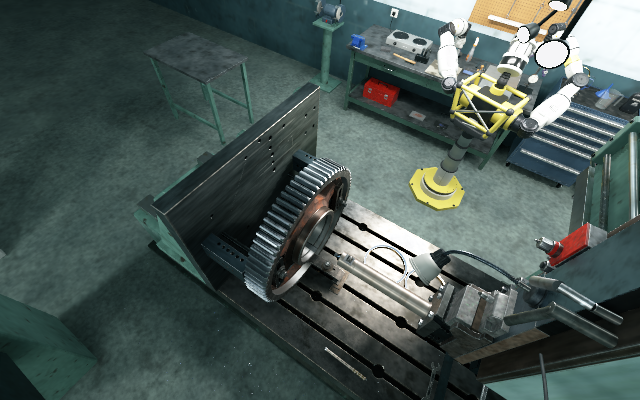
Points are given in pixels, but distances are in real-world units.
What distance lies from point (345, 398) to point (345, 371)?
28.44 inches

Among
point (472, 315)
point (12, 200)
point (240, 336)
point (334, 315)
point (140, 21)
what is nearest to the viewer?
point (472, 315)

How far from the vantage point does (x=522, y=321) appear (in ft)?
2.36

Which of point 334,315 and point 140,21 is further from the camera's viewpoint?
point 140,21

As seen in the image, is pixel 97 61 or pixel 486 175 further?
pixel 97 61

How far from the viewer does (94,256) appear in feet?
8.44

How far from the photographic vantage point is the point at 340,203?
5.219 ft

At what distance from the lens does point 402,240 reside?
6.287ft

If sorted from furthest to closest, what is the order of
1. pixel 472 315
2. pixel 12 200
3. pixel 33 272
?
1. pixel 12 200
2. pixel 33 272
3. pixel 472 315

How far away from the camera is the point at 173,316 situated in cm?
231.2

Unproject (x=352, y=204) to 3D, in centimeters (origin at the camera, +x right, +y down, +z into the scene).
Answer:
(23.0, 3.2, 206.9)

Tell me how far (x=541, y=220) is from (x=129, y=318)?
395.9 centimetres

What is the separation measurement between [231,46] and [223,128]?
6.818ft

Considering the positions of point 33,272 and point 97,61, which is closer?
point 33,272

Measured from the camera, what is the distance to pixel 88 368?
2.04 metres

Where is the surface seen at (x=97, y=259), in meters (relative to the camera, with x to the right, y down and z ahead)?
(-1.945, 0.520, 2.557)

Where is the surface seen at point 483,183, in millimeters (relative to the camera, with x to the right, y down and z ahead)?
(1867, -188, 3341)

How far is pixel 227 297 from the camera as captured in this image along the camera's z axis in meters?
1.65

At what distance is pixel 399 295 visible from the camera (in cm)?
133.0

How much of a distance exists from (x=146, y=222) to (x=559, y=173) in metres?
4.03

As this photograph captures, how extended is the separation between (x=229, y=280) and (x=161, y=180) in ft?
6.41

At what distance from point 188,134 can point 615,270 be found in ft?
12.47

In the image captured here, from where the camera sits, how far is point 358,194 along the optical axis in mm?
3146
